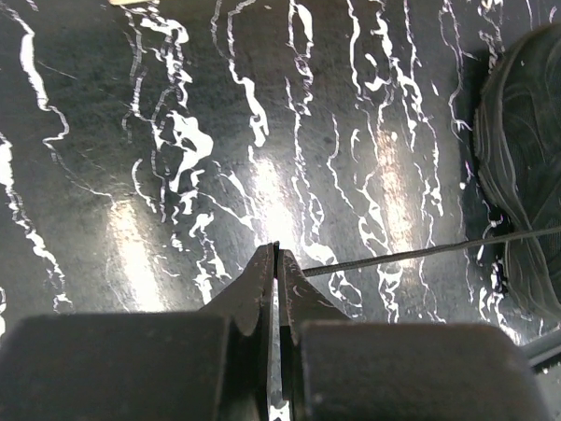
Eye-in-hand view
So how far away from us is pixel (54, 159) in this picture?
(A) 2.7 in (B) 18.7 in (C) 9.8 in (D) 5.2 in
C
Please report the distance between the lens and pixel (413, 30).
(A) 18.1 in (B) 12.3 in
B
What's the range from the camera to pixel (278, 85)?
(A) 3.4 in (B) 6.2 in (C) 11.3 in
C
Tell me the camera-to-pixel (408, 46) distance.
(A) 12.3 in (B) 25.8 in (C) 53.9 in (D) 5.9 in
A
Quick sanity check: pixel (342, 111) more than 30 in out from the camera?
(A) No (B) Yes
A
